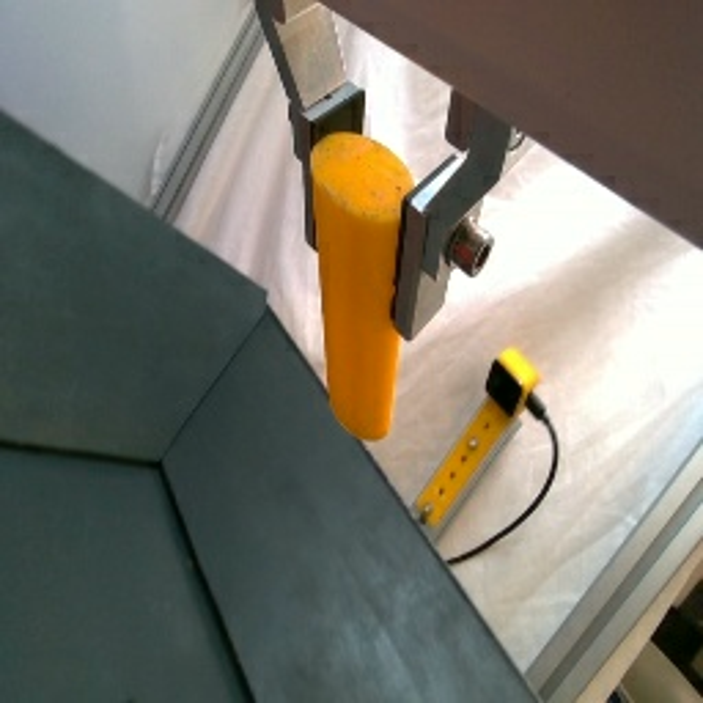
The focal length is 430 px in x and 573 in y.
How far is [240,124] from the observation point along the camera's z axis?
90.2cm

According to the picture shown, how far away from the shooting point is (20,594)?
295mm

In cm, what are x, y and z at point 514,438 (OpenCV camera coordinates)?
(20.9, 7.6, 52.2)

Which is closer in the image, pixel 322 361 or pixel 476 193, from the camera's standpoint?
pixel 476 193

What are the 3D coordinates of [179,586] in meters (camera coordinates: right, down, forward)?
(-0.151, 0.161, 0.396)

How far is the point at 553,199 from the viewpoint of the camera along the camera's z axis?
0.543 m

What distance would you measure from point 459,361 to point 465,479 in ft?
0.367

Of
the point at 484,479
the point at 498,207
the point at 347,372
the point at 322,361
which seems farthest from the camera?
the point at 322,361

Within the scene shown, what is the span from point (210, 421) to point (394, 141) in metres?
0.439

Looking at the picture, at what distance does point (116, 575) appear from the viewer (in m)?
0.357

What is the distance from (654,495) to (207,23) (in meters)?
1.000

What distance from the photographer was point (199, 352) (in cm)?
52.5

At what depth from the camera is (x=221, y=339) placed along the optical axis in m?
0.555

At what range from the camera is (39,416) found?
377mm

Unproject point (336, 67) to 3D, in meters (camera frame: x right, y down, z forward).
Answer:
(-0.002, -0.066, 0.130)

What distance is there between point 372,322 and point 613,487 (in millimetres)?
432

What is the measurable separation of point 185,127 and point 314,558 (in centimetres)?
82.1

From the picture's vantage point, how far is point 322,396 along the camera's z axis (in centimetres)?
54.5

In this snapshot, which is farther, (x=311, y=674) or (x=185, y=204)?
(x=185, y=204)

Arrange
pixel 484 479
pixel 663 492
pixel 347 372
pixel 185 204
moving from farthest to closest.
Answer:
1. pixel 185 204
2. pixel 484 479
3. pixel 663 492
4. pixel 347 372

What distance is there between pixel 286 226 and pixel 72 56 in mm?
474

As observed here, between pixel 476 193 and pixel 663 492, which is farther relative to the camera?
pixel 663 492

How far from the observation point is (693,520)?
39.0 centimetres
